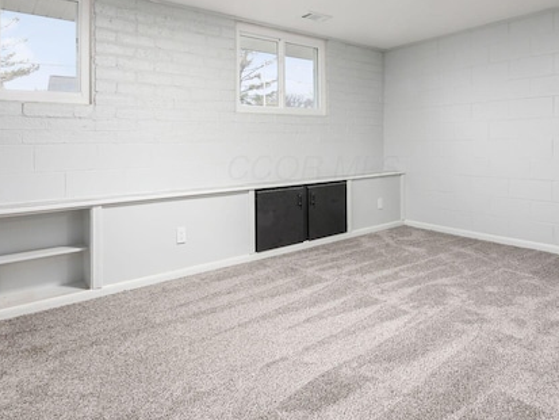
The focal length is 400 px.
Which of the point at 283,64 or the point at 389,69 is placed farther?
the point at 389,69

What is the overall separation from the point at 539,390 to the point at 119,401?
1976 mm

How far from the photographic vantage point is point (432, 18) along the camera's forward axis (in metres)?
4.12

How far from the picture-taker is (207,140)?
4.20m

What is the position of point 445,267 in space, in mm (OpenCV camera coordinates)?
(1595, 536, 3757)

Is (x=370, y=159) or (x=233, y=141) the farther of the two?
(x=370, y=159)

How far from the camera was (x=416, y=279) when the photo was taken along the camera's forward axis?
3.47 m

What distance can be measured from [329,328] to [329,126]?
3.19m

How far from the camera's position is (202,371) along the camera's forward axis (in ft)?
7.41

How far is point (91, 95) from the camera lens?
139 inches

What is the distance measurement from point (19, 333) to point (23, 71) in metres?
1.99

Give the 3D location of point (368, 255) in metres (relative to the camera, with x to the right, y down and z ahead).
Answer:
(0.97, 0.47, 4.26)

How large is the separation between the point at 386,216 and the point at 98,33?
4.02 meters

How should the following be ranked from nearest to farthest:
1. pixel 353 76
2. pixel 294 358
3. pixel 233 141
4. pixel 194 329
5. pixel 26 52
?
pixel 294 358 < pixel 194 329 < pixel 26 52 < pixel 233 141 < pixel 353 76

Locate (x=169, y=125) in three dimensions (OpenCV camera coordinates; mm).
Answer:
(-1058, -843, 3936)

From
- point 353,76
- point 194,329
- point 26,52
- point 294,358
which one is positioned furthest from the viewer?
point 353,76

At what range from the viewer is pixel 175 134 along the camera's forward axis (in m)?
3.98

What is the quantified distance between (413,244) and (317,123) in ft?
6.31

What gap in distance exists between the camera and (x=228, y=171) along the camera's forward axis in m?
4.39

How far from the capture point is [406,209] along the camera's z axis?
5.67 meters

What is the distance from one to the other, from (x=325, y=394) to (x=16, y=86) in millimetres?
3211

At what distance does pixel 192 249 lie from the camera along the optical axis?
3.83m

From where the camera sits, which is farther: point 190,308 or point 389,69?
point 389,69
